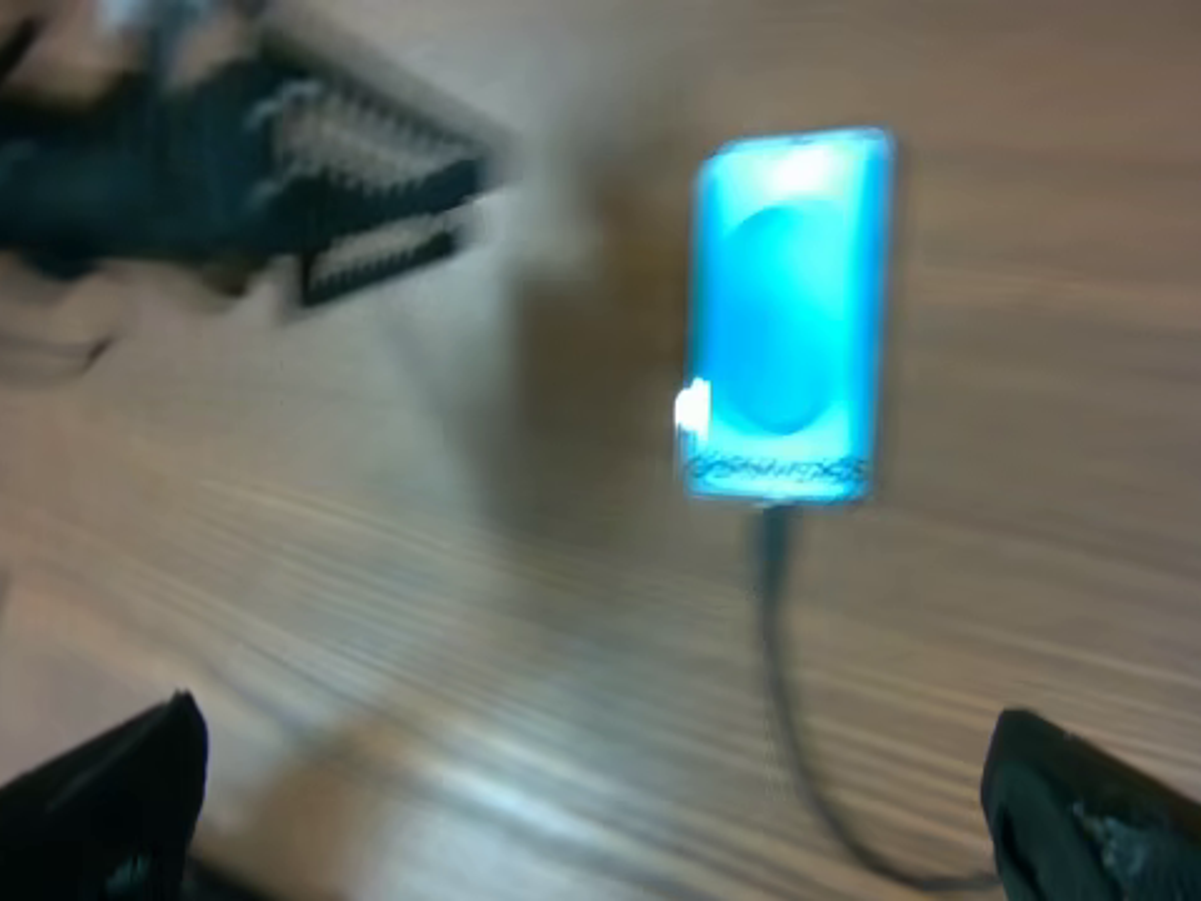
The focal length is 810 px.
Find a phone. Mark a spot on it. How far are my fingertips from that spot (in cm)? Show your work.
Where the fingertips would meet: pixel (593, 746), depth ≈ 9.5 cm
Phone: pixel (779, 396), depth ≈ 33.1 cm
Ahead = object depth - fingertip depth = 33.1 - 9.5 = 23.6 cm
Right of the fingertips ≈ 7.5 cm
Down from the fingertips ≈ -5.6 cm
Total distance = √(ahead² + right² + down²) = √(23.6² + 7.5² + (-5.6)²) = 25.4 cm
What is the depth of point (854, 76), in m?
0.329
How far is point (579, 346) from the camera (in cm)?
37.5
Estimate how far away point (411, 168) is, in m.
0.228
